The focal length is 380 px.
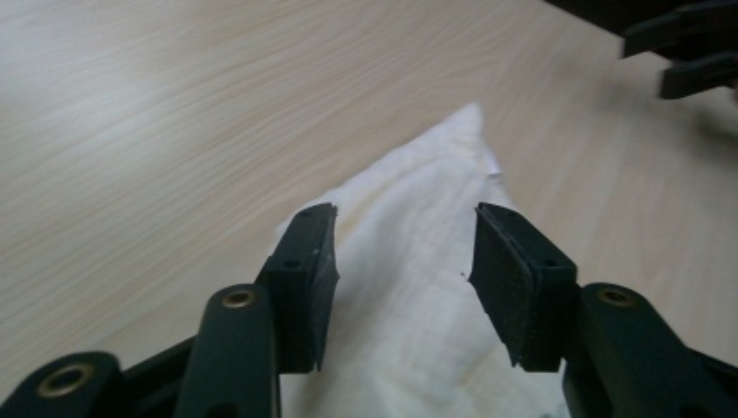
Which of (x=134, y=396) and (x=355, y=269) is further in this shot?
(x=355, y=269)

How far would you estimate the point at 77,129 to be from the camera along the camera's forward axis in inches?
8.34

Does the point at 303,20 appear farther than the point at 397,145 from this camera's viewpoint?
Yes

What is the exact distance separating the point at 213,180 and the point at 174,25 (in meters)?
0.161

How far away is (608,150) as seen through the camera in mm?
295

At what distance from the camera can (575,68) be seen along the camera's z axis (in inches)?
14.50

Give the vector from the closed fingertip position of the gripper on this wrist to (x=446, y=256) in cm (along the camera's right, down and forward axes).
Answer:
(3.2, 1.8, 9.2)

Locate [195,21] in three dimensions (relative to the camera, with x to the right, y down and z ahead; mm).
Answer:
(-137, -148, 296)

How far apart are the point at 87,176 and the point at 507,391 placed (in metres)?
0.232

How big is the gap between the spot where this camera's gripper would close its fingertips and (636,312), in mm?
63

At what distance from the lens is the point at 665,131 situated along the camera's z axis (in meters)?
0.330

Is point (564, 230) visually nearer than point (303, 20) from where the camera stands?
Yes

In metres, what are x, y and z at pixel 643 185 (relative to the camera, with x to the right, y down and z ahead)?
(0.203, -0.018, 0.278)

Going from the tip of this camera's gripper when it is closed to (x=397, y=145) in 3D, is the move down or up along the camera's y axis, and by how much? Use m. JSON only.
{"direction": "up", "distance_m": 0.050}

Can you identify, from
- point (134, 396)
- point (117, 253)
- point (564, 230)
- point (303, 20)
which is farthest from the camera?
point (303, 20)

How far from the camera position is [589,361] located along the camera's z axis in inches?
2.55

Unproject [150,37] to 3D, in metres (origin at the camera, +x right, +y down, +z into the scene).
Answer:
(-0.159, -0.125, 0.273)

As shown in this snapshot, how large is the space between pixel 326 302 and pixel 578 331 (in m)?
0.052

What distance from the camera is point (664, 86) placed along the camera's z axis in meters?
0.267

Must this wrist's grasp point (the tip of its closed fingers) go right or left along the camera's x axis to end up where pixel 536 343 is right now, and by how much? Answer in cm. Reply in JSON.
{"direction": "right", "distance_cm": 2.4}

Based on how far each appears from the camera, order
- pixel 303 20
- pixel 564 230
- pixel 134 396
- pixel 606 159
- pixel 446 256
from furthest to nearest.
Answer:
pixel 303 20, pixel 606 159, pixel 564 230, pixel 446 256, pixel 134 396

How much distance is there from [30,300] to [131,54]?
178 mm

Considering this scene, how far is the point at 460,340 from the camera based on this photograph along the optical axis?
0.586ft

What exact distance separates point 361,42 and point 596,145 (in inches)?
8.25

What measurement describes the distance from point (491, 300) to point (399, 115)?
0.202m

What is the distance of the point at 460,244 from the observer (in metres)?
0.211

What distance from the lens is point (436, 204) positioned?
0.723 feet
